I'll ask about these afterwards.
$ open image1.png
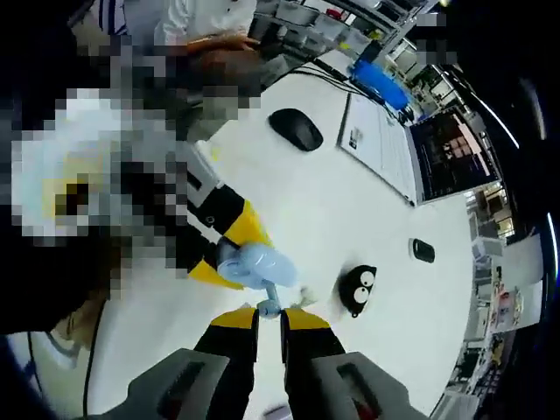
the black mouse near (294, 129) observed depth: 10.7in
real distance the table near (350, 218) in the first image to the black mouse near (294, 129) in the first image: 6.8in
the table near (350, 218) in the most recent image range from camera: 11.1in
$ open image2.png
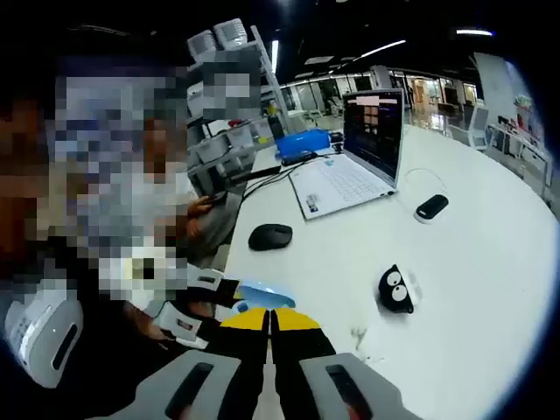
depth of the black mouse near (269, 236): 15.0in
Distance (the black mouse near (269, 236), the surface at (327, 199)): 7.0in
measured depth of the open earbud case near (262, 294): 5.2in
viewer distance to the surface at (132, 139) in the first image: 2.7in
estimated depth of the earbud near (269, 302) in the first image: 4.8in
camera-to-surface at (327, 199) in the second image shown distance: 17.5in
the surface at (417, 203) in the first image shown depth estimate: 13.4in
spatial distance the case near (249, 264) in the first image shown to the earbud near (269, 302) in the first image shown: 1.6in
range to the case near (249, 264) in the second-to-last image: 4.0in
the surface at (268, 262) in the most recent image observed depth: 14.2in
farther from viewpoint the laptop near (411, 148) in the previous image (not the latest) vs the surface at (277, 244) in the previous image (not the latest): the laptop near (411, 148) in the previous image (not the latest)
